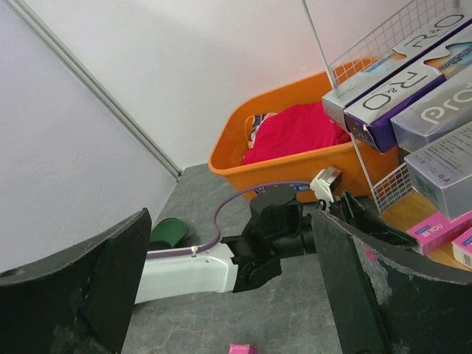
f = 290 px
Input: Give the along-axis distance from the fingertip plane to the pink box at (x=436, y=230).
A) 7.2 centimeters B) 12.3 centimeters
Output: B
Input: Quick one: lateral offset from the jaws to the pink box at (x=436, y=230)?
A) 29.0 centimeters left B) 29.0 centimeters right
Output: B
